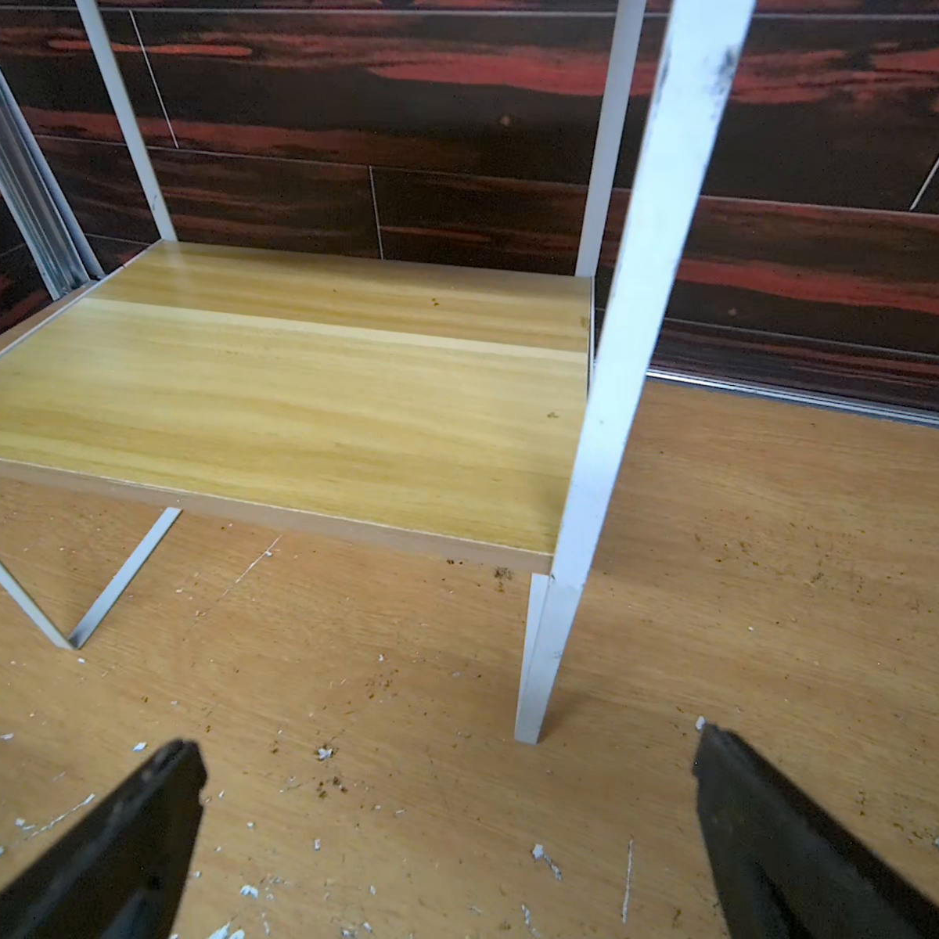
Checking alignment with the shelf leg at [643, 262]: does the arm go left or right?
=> Right
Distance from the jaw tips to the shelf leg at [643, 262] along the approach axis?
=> 53 mm
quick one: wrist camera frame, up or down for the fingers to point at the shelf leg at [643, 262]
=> Up
